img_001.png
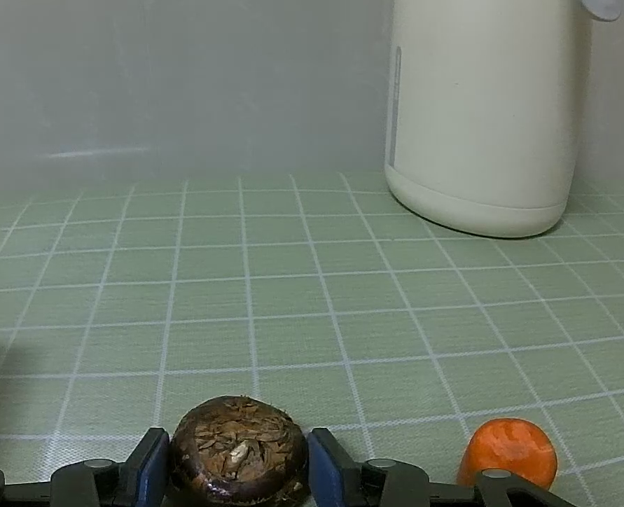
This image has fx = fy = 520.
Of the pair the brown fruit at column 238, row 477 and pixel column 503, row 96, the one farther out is pixel column 503, row 96.
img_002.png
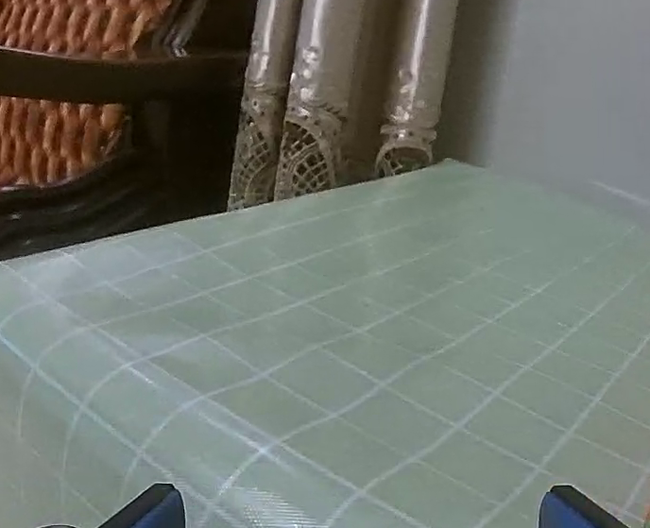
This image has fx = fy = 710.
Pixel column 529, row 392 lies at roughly 30.2 centimetres from the camera.
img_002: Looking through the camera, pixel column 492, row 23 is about 73.9 centimetres away.
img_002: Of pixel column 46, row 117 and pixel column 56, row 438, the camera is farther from pixel column 46, row 117.
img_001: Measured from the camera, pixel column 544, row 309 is 24.8 centimetres away.
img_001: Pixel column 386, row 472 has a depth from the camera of 9.7 centimetres.
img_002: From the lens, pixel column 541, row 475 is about 24.5 centimetres away.
